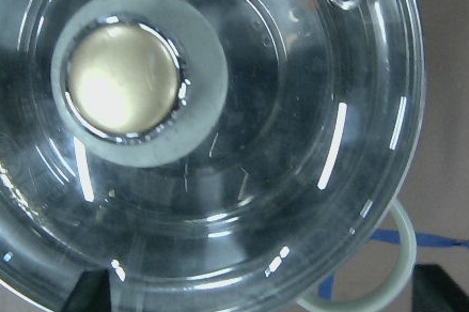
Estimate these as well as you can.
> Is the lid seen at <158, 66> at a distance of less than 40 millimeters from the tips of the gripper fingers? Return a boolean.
false
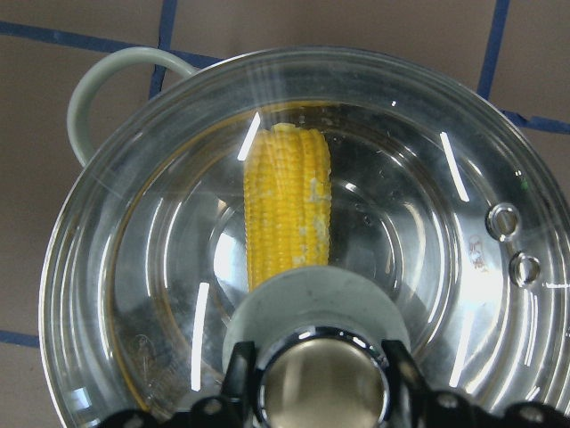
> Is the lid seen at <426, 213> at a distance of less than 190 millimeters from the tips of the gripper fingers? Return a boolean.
true
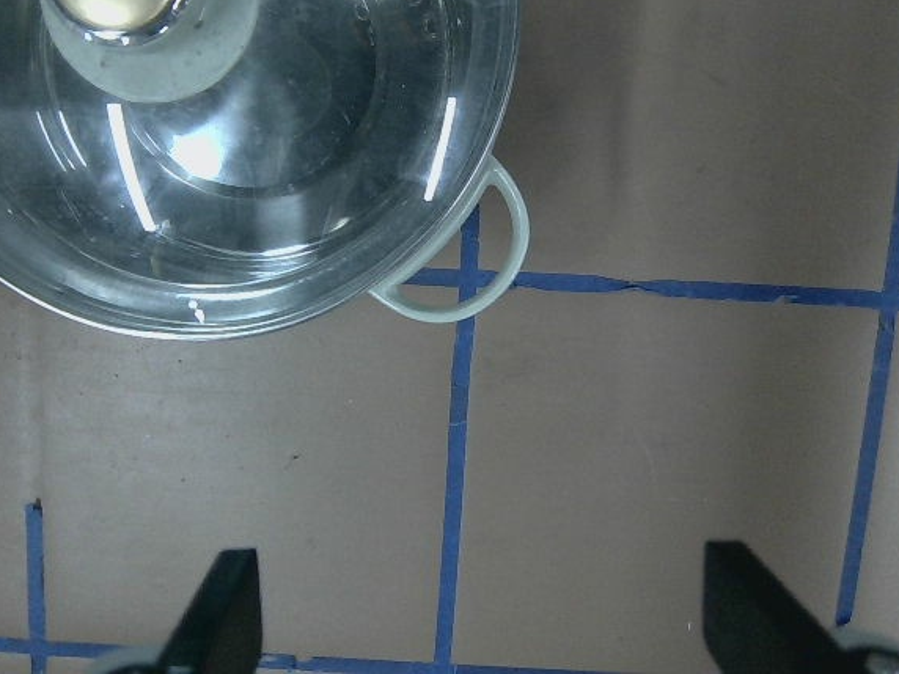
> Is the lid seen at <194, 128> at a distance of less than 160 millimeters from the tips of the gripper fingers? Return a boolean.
false
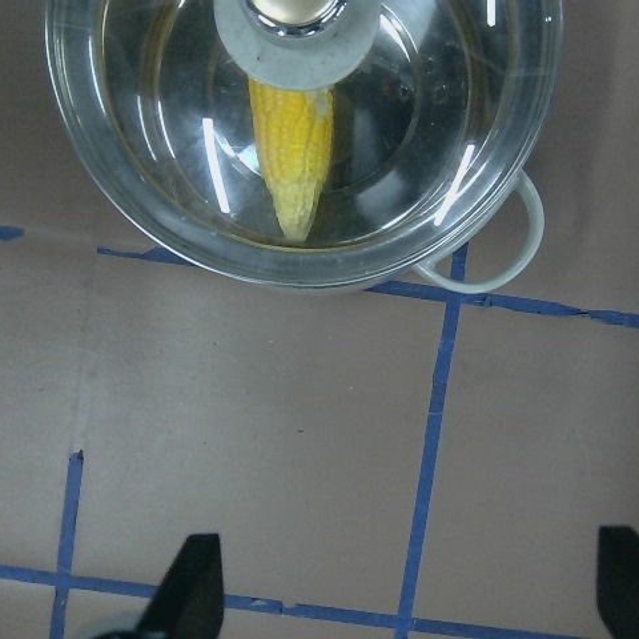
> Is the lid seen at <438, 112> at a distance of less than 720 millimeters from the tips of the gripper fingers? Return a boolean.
true
